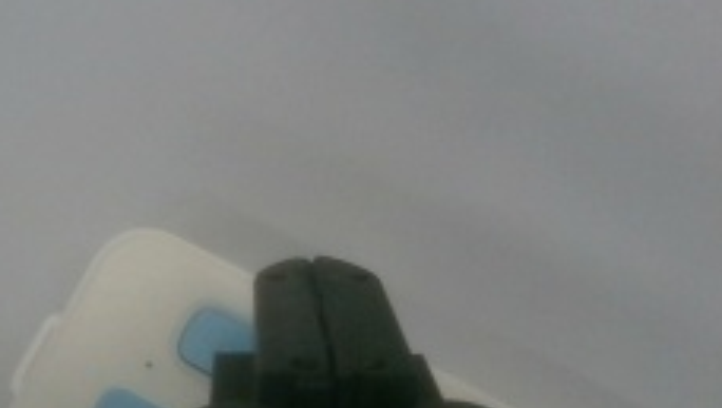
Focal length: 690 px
Operator: Work out how far point (17, 52) is from the camera's viewpoint. Use cm.
Robot: 16.7 cm
Operator: Looking at this photo, would you say point (150, 317) is nearer to the camera than point (571, 112)? Yes or no?
Robot: Yes
Operator: Range to point (432, 23)? Use cm.
Robot: 18.8 cm
Operator: Distance of point (647, 200) from the lens? Use cm.
Robot: 18.5 cm
Operator: How far is point (315, 162) from where the picture was taken? Use cm.
Robot: 17.3 cm
Operator: What's the range from the camera to point (102, 80)? Use cm.
Robot: 16.9 cm
